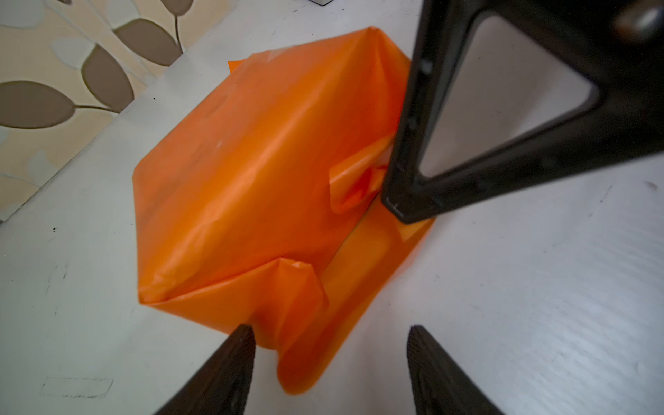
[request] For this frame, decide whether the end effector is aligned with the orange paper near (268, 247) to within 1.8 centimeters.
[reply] no
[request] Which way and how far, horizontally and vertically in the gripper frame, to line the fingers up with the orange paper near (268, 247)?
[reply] left 1.1 inches / up 1.1 inches
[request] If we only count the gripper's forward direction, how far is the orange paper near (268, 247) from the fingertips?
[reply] 0.8 inches
